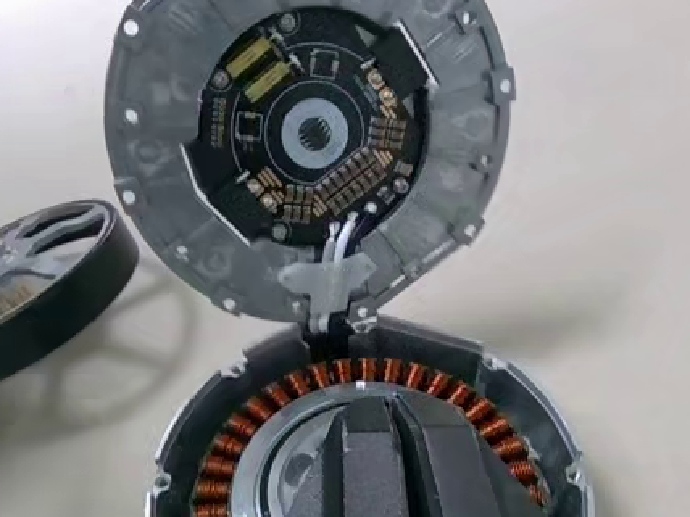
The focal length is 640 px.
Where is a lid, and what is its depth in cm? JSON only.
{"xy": [308, 113], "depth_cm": 13.8}
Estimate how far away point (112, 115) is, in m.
0.129
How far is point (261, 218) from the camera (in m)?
0.146
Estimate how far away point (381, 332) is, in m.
0.147
